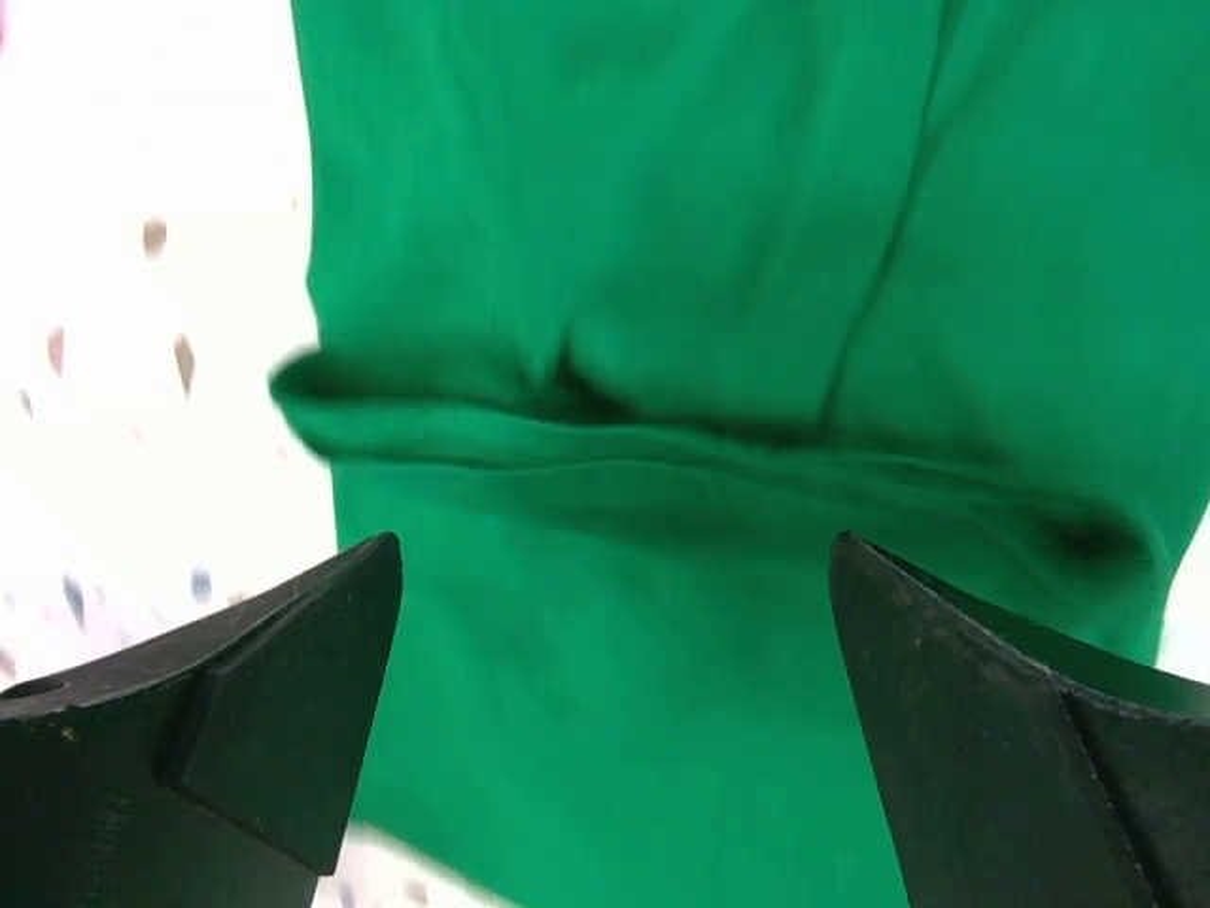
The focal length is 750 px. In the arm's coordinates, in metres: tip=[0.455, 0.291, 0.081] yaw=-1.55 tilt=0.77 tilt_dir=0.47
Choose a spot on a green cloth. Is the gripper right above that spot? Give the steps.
Green cloth: at (694, 288)
Where the gripper would land: (702, 490)
Error right in the image: about -0.001 m
Error up in the image: about 0.054 m
Image right, in the arm's axes = (cos(yaw), sin(yaw)) = (cos(-1.55), sin(-1.55)) = (0.021, -1.000)
Image up, in the arm's axes = (-sin(yaw), cos(yaw)) = (1.000, 0.021)
Move = error right * image right + error up * image up = -0.001 * (0.021, -1.000) + 0.054 * (1.000, 0.021) = (0.054, 0.002) m
Goal = tip + move = (0.455, 0.291) + (0.054, 0.002) = (0.509, 0.293) m
Length of the move = sqrt(0.054^2 + 0.002^2) = 0.054 m
Lined up (within 0.02 m)? 0.054 >= 0.02, so no
